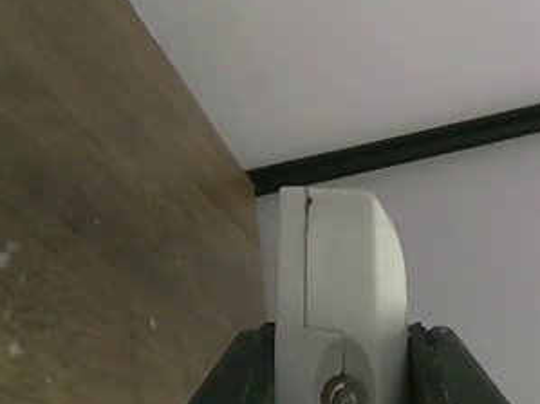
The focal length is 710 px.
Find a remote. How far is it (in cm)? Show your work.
Pixel: (338, 345)
Edge pixels: (276, 367), (407, 361)
Apparent size = √((407 - 276)² + (367 - 361)²) = 131 px
True size ≈ 1.6 cm
Depth = focal length · true size / apparent size = 710 · 1.6 / 131 = 8.7 cm
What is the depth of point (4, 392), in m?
0.32
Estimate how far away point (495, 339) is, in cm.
81.2
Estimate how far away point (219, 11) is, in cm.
70.2
